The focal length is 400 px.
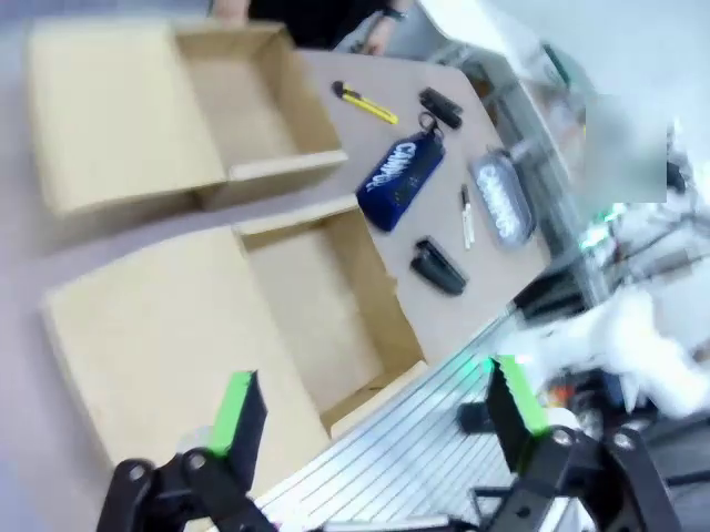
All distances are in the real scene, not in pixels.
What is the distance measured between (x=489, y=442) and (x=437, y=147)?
697 mm

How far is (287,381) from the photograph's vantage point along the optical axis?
1.232ft

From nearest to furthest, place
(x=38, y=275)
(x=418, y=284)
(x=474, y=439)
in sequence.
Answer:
1. (x=38, y=275)
2. (x=418, y=284)
3. (x=474, y=439)

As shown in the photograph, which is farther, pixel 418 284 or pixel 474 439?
pixel 474 439

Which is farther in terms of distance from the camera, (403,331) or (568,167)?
(568,167)

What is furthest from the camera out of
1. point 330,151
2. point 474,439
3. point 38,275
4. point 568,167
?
point 568,167

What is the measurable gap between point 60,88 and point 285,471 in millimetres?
425

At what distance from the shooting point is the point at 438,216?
2.469 ft

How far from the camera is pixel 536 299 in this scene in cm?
204.9

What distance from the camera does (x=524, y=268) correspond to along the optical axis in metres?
0.919

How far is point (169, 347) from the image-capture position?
0.315 metres

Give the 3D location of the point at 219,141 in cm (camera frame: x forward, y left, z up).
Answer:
(49.8, 18.1, 17.5)

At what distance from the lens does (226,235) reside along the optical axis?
0.379 metres

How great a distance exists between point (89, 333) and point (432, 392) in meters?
0.693

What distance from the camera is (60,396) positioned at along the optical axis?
30.5 centimetres

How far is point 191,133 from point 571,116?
2.136 m

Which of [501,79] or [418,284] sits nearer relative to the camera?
[418,284]

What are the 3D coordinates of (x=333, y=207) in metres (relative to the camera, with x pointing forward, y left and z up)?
(0.484, 0.026, 0.078)

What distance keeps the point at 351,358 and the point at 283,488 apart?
0.807 feet

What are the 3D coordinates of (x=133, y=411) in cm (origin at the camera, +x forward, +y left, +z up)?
(28.0, 18.0, -11.4)

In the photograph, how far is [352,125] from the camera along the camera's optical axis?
0.673m

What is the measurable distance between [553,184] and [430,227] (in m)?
1.494

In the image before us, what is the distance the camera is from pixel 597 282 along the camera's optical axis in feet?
5.930
